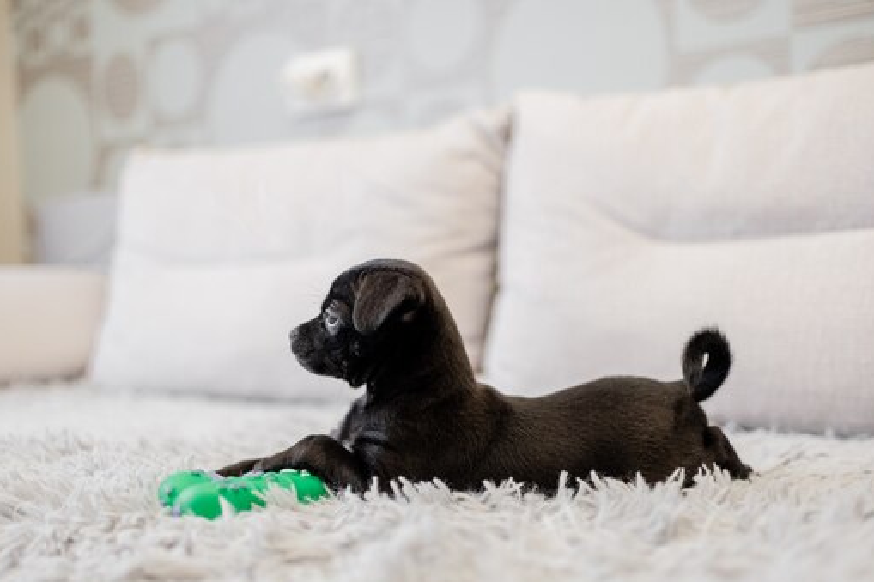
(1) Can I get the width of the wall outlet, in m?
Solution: 0.13
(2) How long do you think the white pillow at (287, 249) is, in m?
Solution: 0.60
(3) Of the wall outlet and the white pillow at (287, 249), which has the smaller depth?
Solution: white pillow
